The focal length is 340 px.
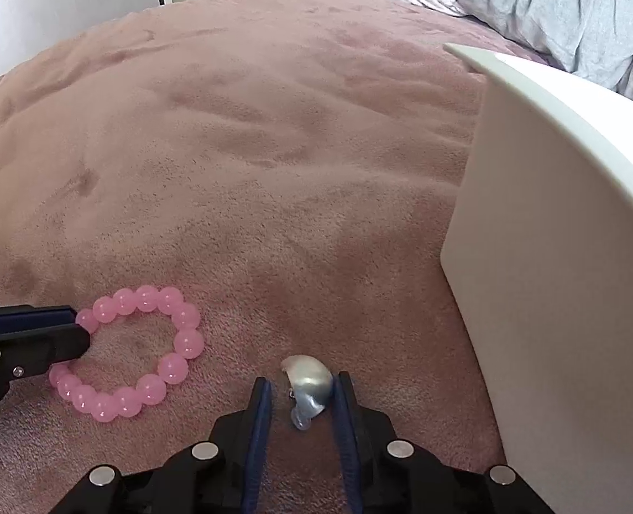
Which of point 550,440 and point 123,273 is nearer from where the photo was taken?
point 550,440

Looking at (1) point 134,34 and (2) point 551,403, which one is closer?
(2) point 551,403

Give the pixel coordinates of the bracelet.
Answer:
(136, 351)

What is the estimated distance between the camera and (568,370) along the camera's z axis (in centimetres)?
6.5

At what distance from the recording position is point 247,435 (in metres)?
0.08

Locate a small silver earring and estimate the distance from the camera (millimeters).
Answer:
[309,387], 108 millimeters

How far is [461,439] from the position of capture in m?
0.10

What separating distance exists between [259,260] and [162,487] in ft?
0.34

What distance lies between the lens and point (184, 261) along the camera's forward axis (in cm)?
14.8

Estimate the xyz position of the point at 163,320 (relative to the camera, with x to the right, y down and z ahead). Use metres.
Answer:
(-0.063, 0.025, 0.129)

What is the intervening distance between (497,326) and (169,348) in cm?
12.3

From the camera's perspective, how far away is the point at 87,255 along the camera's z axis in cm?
14.8

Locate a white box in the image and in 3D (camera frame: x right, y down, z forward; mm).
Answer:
(550, 291), at (62, 7, 74)

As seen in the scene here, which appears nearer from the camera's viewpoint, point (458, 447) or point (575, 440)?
point (575, 440)

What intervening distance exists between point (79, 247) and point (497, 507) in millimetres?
203

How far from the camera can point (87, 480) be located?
53 millimetres

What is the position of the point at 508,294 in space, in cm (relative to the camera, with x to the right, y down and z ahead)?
(6.2, 1.0, 9.6)

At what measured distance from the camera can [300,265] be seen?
148mm

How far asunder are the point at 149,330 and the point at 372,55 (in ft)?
1.16

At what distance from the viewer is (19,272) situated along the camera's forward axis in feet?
0.45

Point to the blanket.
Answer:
(246, 152)
